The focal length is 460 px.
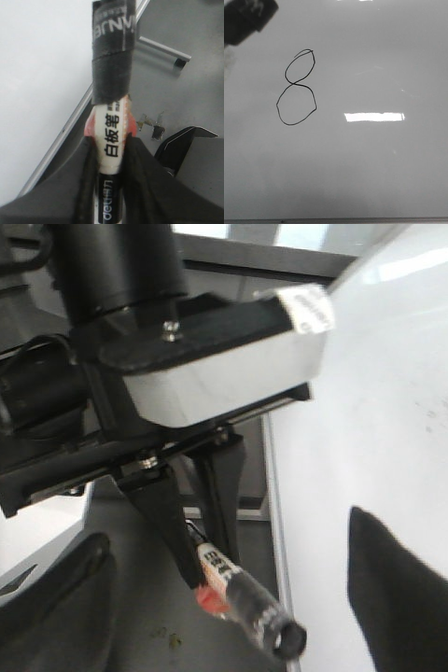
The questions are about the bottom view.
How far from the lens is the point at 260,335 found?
0.144 metres

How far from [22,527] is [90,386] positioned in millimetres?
317

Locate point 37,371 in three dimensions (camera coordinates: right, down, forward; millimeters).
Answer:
(-150, -62, 371)

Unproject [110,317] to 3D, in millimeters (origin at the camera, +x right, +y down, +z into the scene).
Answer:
(-46, -53, 188)

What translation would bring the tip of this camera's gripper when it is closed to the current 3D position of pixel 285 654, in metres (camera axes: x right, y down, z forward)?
(0.021, 0.051, 0.065)

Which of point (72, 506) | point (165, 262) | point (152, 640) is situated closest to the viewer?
point (165, 262)

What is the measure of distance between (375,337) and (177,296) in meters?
0.462

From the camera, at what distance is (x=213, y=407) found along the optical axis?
0.484ft

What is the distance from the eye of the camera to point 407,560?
93 millimetres

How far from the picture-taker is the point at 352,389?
58.9 cm

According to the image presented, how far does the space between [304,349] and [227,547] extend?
125 mm

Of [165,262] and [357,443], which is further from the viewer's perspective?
[357,443]

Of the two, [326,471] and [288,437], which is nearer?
[326,471]

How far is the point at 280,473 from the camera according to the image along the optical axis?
0.643m

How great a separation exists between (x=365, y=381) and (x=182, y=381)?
1.575 ft

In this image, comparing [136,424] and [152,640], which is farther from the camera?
[152,640]

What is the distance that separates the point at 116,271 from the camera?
18.5 centimetres

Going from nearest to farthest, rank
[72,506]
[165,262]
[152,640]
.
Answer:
[165,262]
[72,506]
[152,640]

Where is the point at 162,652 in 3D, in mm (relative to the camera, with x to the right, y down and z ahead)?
(-144, 482, 1102)

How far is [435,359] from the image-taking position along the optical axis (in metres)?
0.497

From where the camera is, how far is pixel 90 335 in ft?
0.628

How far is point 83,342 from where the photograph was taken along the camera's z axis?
19.3cm

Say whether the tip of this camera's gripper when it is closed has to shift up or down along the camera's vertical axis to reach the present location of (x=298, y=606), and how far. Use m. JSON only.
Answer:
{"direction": "down", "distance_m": 0.147}

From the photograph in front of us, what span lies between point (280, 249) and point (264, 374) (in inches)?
25.41

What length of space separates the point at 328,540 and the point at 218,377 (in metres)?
0.416

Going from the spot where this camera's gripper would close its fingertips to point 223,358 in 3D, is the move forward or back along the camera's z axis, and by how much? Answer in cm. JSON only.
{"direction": "forward", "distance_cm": 2.4}

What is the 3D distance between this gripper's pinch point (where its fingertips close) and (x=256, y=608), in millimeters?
90
